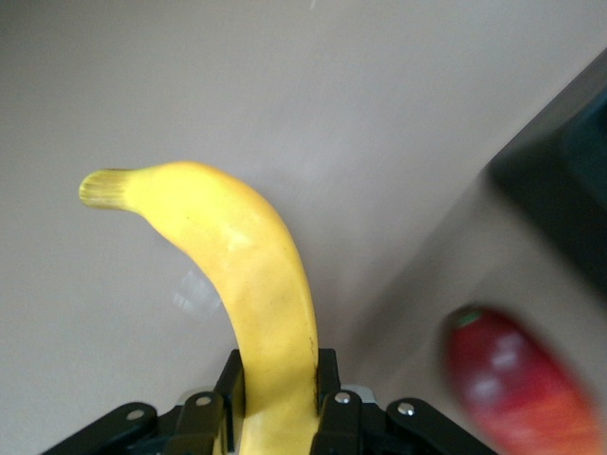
Okay, pixel (167,178) versus pixel (589,336): which one's closer to the camera? Answer in JSON.

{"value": "pixel (167,178)"}

is pixel (421,274) closer than 10 cm to the camera
Answer in JSON.

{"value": false}

Quick one: depth of pixel (587,62)? I need it in centimeters. A rough figure will do. Answer in JSON.

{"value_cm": 24}

What's the distance from my viewpoint to pixel (496,152)? I need it in centimeters. A rough figure will do. Answer in JSON.

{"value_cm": 24}

